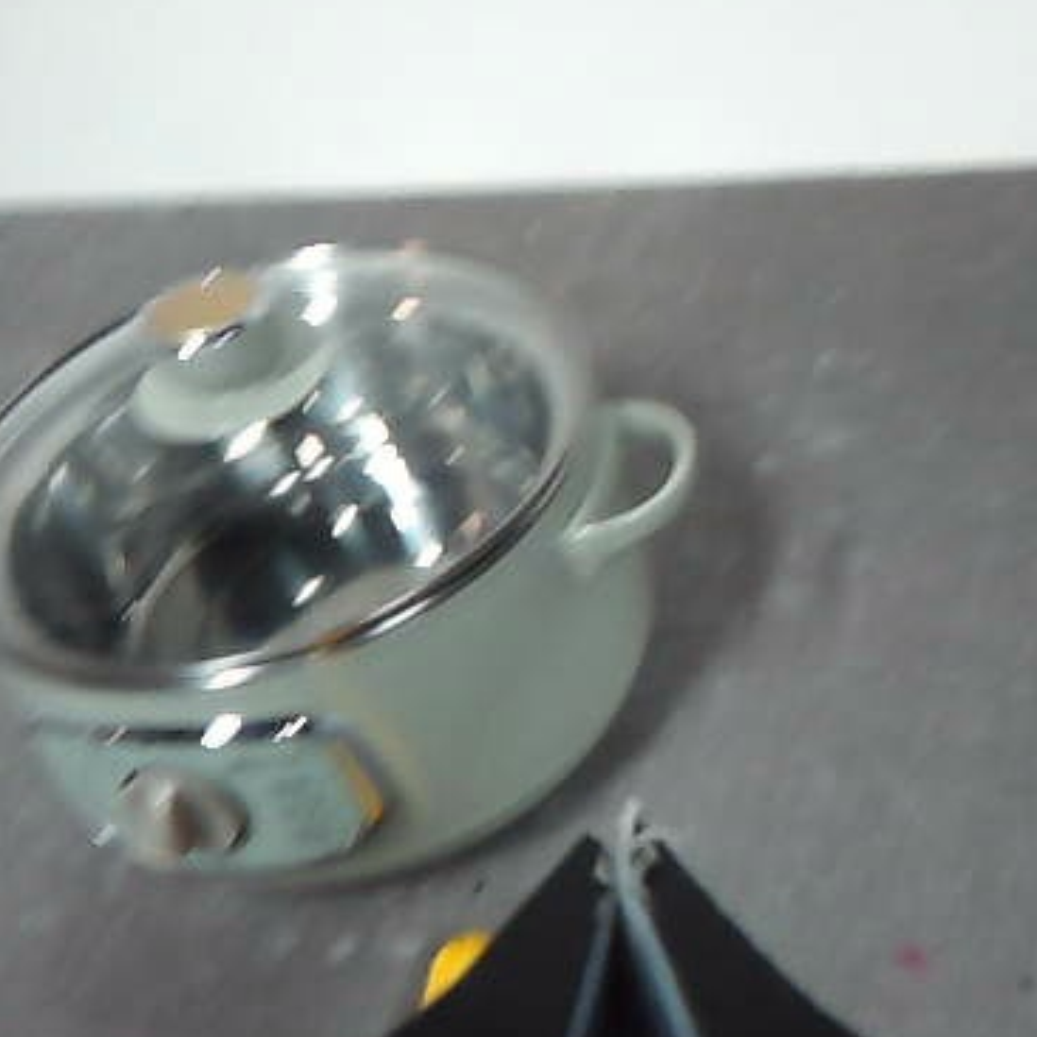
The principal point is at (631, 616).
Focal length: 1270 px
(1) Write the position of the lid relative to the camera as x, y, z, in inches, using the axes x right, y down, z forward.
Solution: [-6.5, -2.3, 21.8]
